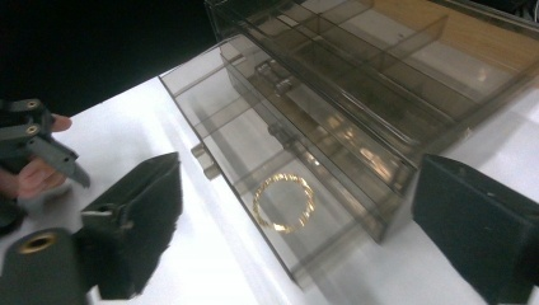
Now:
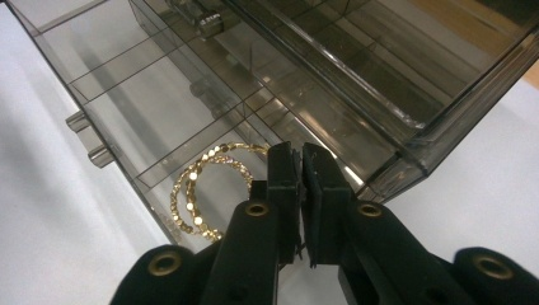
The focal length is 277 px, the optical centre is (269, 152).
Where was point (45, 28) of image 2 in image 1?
[177, 94]
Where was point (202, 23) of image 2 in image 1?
[278, 86]
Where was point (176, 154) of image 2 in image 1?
[254, 174]
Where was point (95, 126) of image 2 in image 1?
[210, 152]
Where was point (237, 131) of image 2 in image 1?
[300, 159]
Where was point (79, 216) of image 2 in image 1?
[190, 217]
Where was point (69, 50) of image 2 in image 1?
[187, 107]
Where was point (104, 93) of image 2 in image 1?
[209, 135]
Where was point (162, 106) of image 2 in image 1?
[247, 143]
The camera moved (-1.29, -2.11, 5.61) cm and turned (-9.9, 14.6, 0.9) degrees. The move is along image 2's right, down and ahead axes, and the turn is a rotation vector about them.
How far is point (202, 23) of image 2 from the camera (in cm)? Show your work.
Same point in image 1: (278, 86)
Lens distortion: small
With the camera's turn undone = (278, 86) rotated by (9.9, -14.6, -0.9) degrees = (203, 30)
Parallax in y = 30 - 23 = 7 px, too small to triangulate
Depth by eye ≈ 12.3 cm
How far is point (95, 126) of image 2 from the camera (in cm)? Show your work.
Same point in image 1: (210, 152)
Lens distortion: small
With the camera's turn undone = (210, 152) rotated by (9.9, -14.6, -0.9) degrees = (128, 103)
Parallax in x = 128 - 95 = 33 px
Pixels from centre = 128 - 269 = -141 px
Depth = (focal length × move right - pixels from centre × move ahead) / parallax = (277 × (-1.29) - (-141) × 5.61) / 33 = (-357.33 - (-791.01)) / 33 = 433.68 / 33 = 13.1 cm
